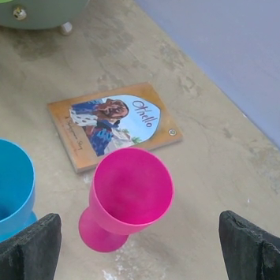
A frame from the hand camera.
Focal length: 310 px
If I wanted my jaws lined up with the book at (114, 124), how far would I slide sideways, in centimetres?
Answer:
Left by 4.0 cm.
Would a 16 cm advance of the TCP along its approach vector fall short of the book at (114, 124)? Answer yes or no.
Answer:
Yes.
